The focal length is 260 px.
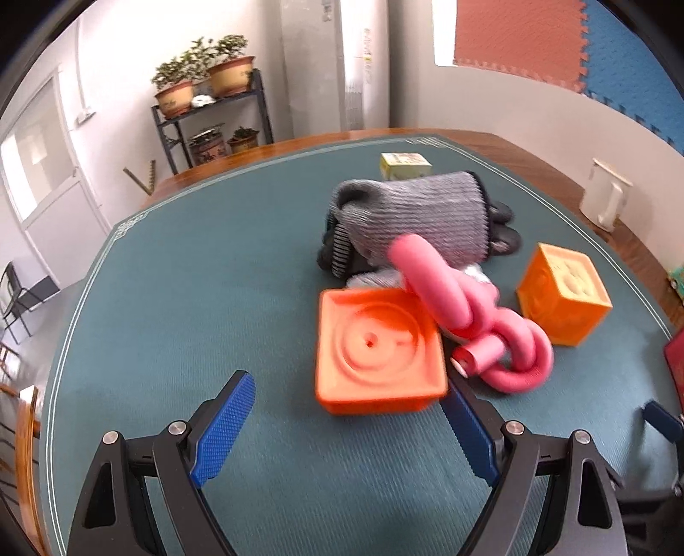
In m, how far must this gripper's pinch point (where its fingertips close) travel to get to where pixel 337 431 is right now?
0.043

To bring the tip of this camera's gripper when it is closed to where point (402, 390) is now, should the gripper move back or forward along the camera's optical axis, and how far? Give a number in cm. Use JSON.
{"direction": "back", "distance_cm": 2.4}

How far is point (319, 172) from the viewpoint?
1.257 ft

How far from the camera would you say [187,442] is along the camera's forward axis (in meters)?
0.063

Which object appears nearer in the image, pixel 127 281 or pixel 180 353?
pixel 180 353

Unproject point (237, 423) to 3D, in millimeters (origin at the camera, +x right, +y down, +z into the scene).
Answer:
(-43, 50, 92)

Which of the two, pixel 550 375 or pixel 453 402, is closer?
pixel 453 402

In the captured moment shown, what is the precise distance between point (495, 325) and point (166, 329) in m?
0.256

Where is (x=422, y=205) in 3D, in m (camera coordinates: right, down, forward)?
(0.046, -0.056, 0.145)

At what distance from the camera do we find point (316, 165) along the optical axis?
1.334 feet

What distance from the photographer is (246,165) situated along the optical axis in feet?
1.523

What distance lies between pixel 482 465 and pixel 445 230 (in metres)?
0.129

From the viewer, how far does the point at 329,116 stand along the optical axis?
1061mm

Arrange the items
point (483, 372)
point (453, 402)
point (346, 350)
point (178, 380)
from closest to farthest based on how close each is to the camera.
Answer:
point (453, 402) < point (346, 350) < point (483, 372) < point (178, 380)

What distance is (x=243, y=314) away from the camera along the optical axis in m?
0.203

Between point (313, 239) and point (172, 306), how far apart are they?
0.157 meters

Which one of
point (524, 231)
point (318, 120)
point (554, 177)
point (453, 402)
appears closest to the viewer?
point (453, 402)

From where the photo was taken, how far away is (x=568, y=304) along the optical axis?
0.420 feet

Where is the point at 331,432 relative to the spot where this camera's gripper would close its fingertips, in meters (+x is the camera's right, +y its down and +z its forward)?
(-0.007, 0.043, 0.009)

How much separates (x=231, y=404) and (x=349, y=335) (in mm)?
63

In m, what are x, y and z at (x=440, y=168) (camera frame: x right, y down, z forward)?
(0.159, -0.216, 0.375)

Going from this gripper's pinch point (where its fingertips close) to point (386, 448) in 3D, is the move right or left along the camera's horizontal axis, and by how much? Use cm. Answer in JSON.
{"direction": "right", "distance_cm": 2.4}

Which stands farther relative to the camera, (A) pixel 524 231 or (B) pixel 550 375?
(A) pixel 524 231

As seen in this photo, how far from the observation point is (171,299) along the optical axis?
22.5 cm

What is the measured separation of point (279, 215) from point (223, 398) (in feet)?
0.838

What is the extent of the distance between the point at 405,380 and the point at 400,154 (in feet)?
0.997

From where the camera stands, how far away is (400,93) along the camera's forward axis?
108.4cm
